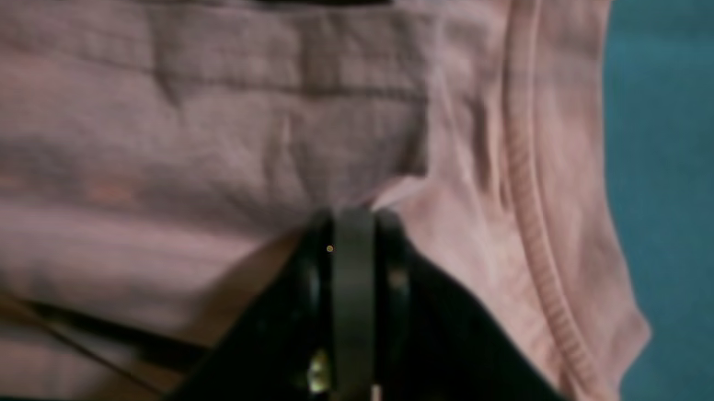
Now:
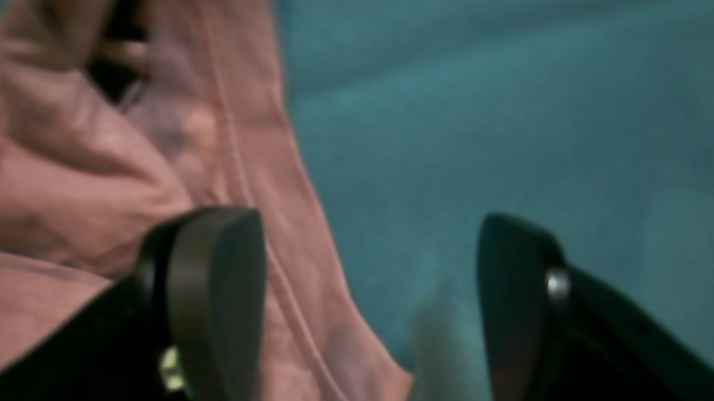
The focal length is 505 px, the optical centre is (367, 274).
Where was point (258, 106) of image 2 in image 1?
[574, 24]
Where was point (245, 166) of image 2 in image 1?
[534, 86]
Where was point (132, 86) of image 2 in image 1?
out of view
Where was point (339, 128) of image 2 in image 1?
[644, 77]
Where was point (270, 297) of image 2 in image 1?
[516, 233]
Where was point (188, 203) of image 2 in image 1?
[468, 108]
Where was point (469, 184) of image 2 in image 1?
out of view
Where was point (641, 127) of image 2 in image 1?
out of view
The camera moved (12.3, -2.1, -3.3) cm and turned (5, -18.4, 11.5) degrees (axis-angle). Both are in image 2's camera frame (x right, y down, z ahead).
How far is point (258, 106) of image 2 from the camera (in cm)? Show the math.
In image 1: (574, 24)
Lens distortion: small
Without the rotation = (574, 24) rotated by (-5, 18.4, -11.5) degrees = (719, -23)
Parallax in x = 719 - 258 = 461 px
Pixels from centre = 719 - 367 = 352 px
Depth = (focal length × move right - pixels from centre × move ahead) / parallax = (505 × 12.3 - 352 × (-3.3)) / 461 = (6211.5 - (-1161.6)) / 461 = 7373.1 / 461 = 16.0 cm
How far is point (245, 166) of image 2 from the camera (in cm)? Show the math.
In image 1: (534, 86)
Lens distortion: small
Without the rotation = (534, 86) rotated by (-5, 18.4, -11.5) degrees = (686, 58)
Parallax in x = 686 - 245 = 441 px
Pixels from centre = 686 - 367 = 319 px
Depth = (focal length × move right - pixels from centre × move ahead) / parallax = (505 × 12.3 - 319 × (-3.3)) / 441 = (6211.5 - (-1052.7)) / 441 = 7264.2 / 441 = 16.5 cm
